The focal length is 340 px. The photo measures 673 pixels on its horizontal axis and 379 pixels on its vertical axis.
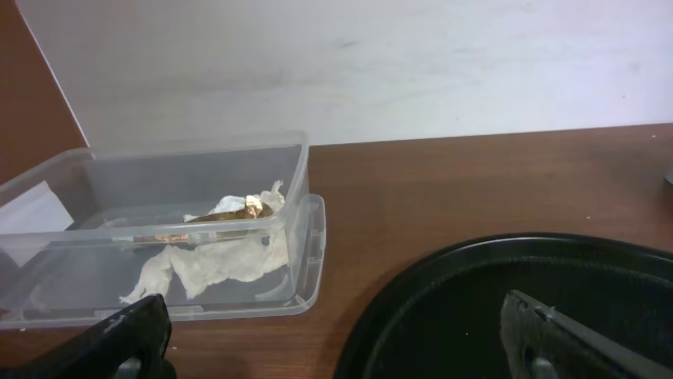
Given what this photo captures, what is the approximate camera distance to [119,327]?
2.93 inches

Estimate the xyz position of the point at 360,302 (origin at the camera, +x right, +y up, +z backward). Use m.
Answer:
(0.020, -0.102, -0.310)

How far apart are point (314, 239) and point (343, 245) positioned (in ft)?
0.107

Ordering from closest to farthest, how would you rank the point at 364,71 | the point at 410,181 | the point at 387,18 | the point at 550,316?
the point at 550,316 < the point at 410,181 < the point at 387,18 < the point at 364,71

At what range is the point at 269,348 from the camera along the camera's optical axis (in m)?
0.276

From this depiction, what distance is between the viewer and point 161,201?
18.12 inches

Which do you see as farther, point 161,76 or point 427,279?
point 161,76

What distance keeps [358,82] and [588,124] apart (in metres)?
0.404

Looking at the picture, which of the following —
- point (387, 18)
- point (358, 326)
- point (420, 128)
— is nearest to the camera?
point (358, 326)

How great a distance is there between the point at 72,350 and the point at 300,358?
0.746ft

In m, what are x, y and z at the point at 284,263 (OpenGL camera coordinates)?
(-0.053, -0.072, -0.338)

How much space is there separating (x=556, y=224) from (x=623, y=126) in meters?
0.352

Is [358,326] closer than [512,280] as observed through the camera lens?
Yes

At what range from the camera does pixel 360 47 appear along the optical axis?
0.546 m

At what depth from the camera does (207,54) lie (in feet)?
1.848

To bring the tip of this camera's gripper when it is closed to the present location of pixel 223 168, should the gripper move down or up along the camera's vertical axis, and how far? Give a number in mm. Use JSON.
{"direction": "up", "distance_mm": 61}

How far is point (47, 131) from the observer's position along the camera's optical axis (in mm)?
576

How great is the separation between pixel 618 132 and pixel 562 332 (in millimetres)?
664

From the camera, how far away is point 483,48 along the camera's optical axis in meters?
0.535

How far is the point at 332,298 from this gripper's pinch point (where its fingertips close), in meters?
0.231

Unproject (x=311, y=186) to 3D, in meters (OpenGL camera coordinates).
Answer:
(-0.038, 0.005, -0.500)

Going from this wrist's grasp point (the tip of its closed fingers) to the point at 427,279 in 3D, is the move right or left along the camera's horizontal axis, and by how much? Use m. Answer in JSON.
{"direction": "right", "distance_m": 0.083}

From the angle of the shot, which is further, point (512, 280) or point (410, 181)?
point (410, 181)

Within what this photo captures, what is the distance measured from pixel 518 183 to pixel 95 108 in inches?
28.47

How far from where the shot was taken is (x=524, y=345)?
0.084 metres

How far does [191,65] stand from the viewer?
0.574 meters

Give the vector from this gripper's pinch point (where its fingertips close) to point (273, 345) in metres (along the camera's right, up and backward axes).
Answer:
(-0.051, -0.093, -0.183)
